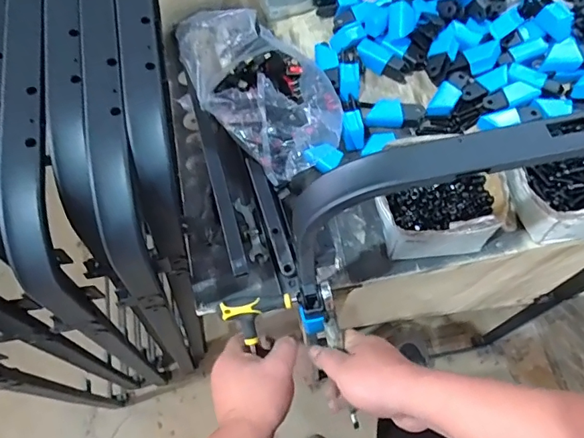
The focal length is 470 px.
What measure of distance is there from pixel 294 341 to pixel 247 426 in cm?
10.1

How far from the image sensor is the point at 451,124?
69.8 cm

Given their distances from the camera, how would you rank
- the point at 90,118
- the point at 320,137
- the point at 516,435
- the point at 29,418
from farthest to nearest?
the point at 29,418 > the point at 320,137 > the point at 90,118 > the point at 516,435

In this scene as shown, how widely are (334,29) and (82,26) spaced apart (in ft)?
1.527

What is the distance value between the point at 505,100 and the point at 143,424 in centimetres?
115.7

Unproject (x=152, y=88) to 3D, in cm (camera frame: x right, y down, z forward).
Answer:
(-11.6, -10.8, 38.7)

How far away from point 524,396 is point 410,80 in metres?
0.526

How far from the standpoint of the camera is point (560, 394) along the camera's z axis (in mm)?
338

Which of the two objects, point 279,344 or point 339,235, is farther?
point 339,235

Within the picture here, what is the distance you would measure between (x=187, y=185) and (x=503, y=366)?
1023 mm

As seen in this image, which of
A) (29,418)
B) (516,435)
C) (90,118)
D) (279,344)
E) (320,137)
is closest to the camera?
(516,435)

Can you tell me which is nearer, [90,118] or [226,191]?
[90,118]

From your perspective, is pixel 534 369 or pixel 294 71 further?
pixel 534 369

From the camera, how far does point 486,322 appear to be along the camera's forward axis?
126.2 cm

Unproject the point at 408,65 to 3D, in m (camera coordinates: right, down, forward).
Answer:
(0.183, -0.242, 0.735)

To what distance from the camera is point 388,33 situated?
0.727 metres

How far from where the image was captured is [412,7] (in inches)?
28.36

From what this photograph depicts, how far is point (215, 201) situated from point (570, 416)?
1.532 ft

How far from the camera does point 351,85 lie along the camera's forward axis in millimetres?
708

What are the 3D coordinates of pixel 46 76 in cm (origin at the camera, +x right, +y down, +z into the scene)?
(-20.7, -12.1, 39.5)

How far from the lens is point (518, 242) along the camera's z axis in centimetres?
62.8

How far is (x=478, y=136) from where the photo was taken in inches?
13.20

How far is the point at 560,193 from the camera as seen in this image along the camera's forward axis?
589 mm
